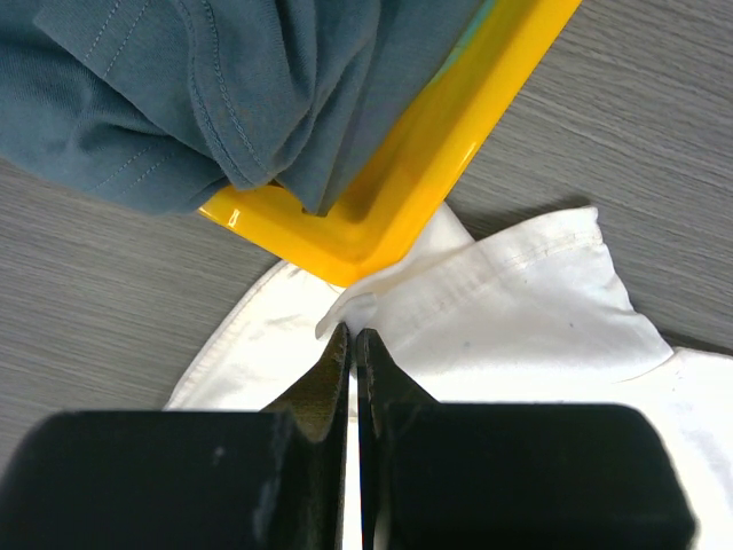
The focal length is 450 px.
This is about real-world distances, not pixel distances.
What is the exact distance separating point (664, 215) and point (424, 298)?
13.0cm

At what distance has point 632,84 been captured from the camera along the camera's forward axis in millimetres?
201

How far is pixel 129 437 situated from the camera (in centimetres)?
3.2

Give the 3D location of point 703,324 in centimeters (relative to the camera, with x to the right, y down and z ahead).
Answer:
(19.4, 2.7, 25.7)

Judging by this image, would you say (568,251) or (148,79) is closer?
(148,79)

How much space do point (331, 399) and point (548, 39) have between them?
0.413 ft

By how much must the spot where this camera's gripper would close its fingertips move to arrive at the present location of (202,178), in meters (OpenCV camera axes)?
(-0.055, -0.053, 0.008)

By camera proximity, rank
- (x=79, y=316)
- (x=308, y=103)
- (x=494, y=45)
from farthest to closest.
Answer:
1. (x=79, y=316)
2. (x=494, y=45)
3. (x=308, y=103)

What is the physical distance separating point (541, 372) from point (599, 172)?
110mm

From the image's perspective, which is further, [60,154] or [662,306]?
[662,306]

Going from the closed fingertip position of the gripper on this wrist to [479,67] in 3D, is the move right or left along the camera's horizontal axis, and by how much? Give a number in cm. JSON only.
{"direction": "right", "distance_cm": 4.2}

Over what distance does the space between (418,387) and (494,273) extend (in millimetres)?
157

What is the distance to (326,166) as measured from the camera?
0.523 ft

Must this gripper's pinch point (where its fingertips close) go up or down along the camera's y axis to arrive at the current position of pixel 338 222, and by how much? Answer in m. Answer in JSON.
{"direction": "up", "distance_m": 0.042}

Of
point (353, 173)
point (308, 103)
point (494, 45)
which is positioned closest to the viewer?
point (308, 103)

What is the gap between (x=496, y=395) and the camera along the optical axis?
254 millimetres

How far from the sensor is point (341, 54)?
0.13 meters

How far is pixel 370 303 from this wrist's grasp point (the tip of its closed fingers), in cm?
1.9

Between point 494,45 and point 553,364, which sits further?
point 553,364

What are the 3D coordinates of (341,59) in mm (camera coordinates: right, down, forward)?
(-8, -65, 134)

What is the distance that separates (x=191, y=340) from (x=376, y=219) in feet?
0.47

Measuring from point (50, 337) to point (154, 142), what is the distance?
0.17 metres

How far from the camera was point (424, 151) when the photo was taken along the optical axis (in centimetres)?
17.0

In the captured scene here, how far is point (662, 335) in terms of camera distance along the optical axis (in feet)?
0.85

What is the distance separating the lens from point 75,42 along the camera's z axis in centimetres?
13.6

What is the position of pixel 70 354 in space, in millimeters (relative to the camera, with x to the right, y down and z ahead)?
(-177, 46, 265)

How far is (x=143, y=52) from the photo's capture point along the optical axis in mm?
139
